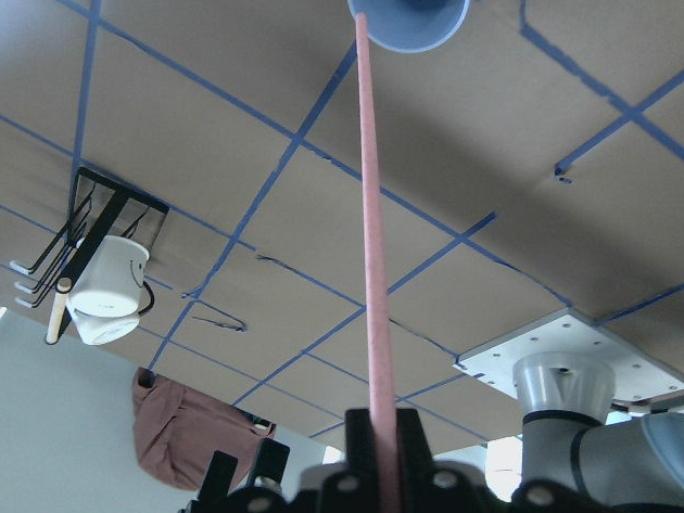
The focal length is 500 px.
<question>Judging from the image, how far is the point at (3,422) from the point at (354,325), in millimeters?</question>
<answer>1597mm</answer>
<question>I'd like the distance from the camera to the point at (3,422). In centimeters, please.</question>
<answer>178.5cm</answer>
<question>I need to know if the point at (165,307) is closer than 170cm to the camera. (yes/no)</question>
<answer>yes</answer>
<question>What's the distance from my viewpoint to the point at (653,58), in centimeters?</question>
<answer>40.7cm</answer>
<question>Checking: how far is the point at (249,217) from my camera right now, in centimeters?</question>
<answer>70.1cm</answer>
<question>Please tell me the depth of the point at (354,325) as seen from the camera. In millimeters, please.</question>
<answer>868mm</answer>
